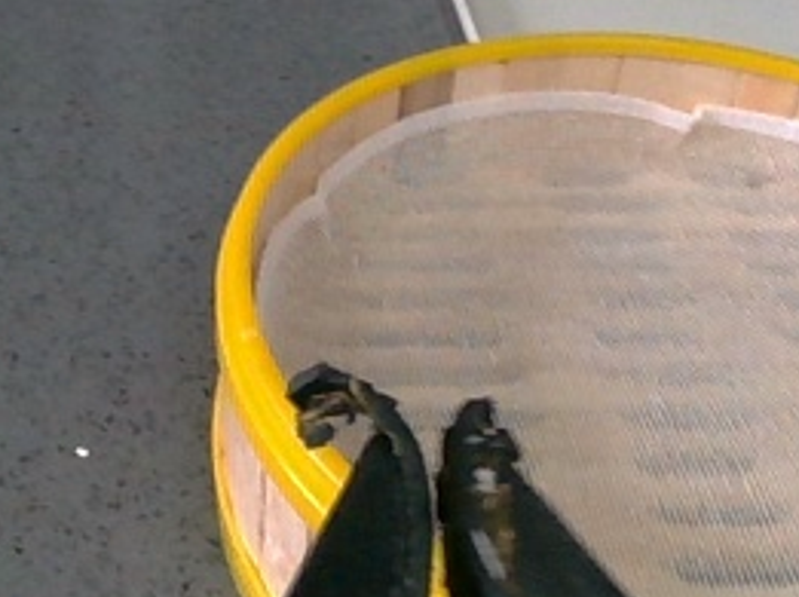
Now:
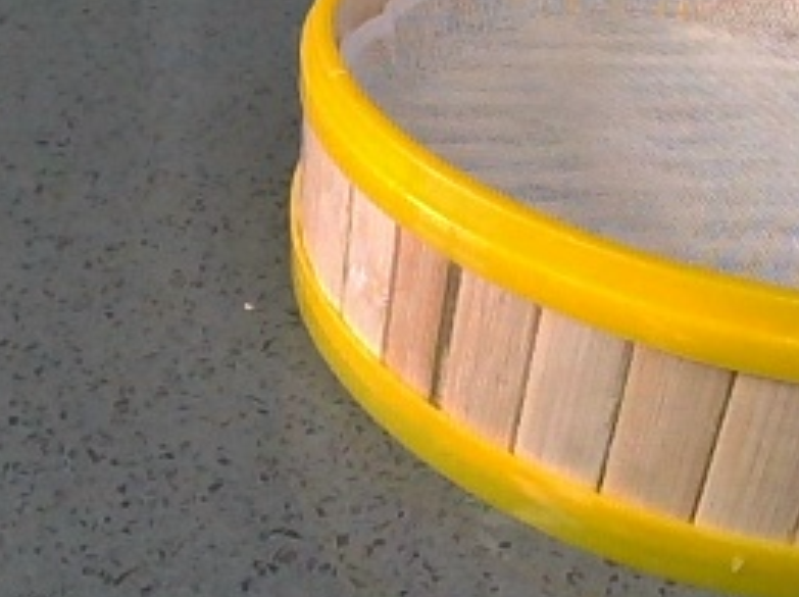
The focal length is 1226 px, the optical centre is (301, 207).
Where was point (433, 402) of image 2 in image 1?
out of view
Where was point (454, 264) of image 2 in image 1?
hidden
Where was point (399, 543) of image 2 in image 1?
out of view
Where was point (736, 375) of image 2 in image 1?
out of view
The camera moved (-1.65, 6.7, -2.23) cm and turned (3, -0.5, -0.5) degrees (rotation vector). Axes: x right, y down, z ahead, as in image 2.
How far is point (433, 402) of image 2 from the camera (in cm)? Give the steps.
In image 1: out of view, so can't triangulate
Depth ≈ 25.3 cm
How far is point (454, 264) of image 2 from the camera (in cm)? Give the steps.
In image 1: hidden, so can't triangulate
Depth ≈ 23.2 cm
